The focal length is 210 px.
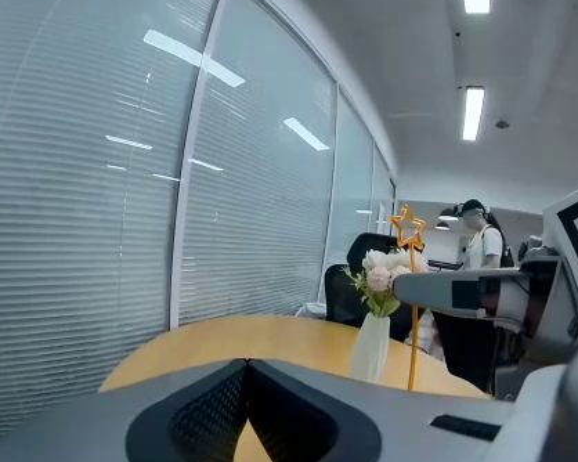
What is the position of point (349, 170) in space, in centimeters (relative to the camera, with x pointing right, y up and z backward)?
(52.6, 52.4, -181.2)

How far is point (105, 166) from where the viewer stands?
435 millimetres

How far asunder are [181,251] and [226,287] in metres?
0.259

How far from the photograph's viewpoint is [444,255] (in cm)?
432.6

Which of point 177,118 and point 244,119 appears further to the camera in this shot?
point 244,119

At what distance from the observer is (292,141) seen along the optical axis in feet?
3.655

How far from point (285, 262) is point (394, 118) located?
3383 millimetres

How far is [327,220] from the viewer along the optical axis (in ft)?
4.966

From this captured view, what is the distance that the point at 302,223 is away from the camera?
1.242 meters

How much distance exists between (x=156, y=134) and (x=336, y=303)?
1.010 meters

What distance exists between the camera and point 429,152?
147.32 inches

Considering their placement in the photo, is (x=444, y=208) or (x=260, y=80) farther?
(x=444, y=208)

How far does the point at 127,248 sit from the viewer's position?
49.7cm

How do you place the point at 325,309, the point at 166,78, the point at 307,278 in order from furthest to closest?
the point at 307,278 > the point at 325,309 > the point at 166,78

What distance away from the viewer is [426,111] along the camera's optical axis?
2.912 metres

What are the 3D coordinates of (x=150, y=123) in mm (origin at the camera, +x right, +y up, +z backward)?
(-411, 345, -526)

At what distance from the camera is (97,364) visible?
39.2 cm

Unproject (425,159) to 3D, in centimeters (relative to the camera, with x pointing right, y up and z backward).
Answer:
(269.2, 142.5, -381.6)

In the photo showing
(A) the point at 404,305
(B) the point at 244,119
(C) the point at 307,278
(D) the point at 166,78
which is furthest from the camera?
(C) the point at 307,278

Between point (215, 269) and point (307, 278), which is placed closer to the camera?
point (215, 269)

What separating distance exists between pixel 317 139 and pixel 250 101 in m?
0.587

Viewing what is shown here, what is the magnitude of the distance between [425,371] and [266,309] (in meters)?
0.754

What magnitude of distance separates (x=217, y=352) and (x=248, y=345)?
4.16 inches
